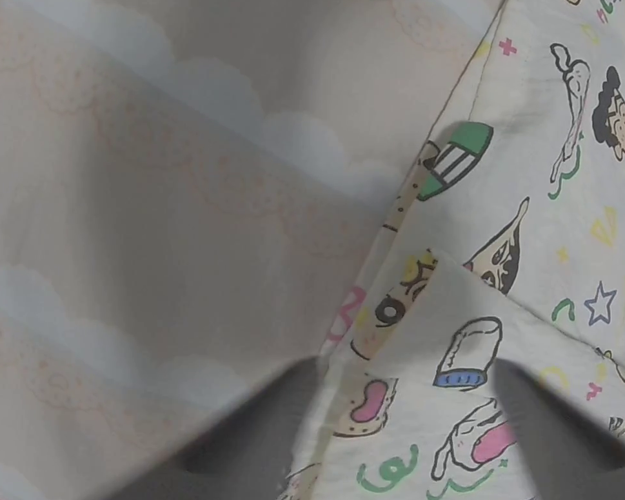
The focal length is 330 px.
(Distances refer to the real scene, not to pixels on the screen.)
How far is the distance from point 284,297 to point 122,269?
0.046 m

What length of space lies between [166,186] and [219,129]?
0.069 feet

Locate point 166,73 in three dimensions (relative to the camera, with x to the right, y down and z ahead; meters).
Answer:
(-0.043, -0.046, 0.085)

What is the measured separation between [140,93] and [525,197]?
0.133 metres

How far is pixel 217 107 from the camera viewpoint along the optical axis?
89 millimetres

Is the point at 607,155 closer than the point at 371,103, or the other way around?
the point at 371,103

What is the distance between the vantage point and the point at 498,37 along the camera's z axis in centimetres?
9.4

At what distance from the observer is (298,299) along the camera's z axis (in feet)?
0.342

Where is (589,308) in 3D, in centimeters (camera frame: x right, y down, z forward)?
(13.5, 3.6, 13.1)

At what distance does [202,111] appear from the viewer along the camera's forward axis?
0.291 ft

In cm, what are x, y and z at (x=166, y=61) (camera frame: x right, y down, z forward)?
(-4.3, -5.0, 8.4)

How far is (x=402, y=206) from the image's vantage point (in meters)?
0.103

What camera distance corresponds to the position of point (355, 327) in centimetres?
10.6

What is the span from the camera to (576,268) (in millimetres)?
124

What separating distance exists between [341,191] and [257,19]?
5.8cm

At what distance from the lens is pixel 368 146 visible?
99 mm

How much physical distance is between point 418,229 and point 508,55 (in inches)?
2.98

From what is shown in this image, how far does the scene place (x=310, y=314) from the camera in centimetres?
10.6

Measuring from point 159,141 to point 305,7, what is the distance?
0.190 ft

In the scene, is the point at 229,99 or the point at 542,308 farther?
the point at 542,308
